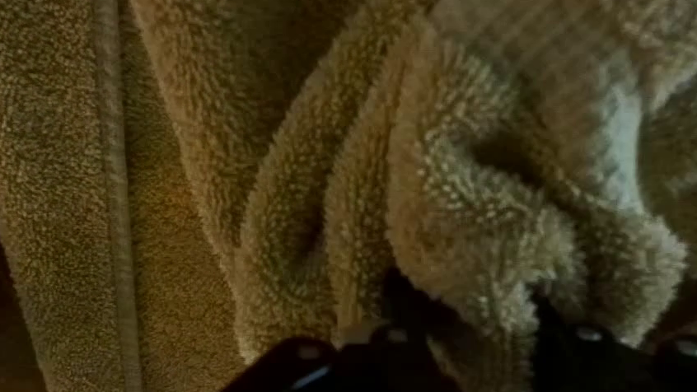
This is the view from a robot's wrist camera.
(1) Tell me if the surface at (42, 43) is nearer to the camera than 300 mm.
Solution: yep
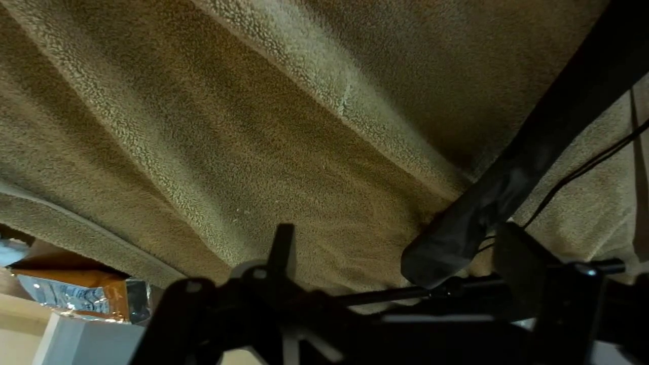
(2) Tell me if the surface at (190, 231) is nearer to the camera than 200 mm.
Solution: nope
